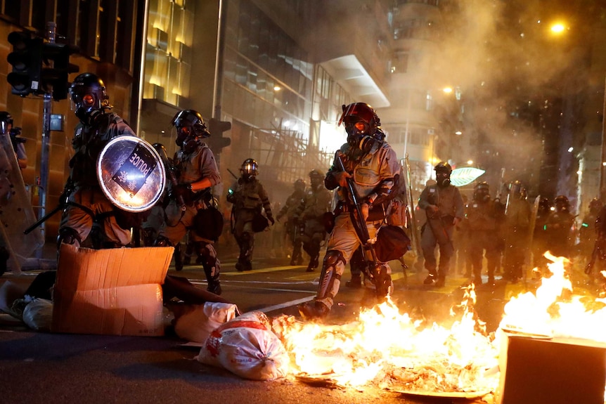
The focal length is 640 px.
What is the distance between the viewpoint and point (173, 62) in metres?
20.8

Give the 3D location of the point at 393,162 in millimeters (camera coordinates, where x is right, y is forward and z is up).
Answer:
(837, 5957, 365)

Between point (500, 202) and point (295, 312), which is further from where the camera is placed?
point (500, 202)

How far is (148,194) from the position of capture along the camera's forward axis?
539cm

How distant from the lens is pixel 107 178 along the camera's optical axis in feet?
16.8

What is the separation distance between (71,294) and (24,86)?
5.62m

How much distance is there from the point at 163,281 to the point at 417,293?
4955 mm

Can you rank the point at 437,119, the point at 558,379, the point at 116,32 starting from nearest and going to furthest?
the point at 558,379, the point at 116,32, the point at 437,119

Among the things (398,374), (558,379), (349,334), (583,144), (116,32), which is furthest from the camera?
(583,144)

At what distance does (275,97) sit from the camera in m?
28.3

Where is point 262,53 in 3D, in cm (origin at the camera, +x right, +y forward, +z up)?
(-166, 2633, 608)

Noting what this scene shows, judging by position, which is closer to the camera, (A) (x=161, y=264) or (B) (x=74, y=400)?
(B) (x=74, y=400)

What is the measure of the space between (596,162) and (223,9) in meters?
25.1

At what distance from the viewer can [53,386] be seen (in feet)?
10.8

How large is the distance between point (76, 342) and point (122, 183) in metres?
1.46

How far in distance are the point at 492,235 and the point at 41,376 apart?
10402 millimetres

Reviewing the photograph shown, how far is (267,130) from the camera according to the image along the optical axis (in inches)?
997

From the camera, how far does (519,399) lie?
10.1ft

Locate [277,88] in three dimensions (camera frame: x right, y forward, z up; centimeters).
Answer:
(-114, 2848, 505)

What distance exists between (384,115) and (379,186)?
66.9 metres

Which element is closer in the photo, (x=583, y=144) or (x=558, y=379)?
(x=558, y=379)

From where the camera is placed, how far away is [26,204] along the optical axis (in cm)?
841

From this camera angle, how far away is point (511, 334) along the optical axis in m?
3.14
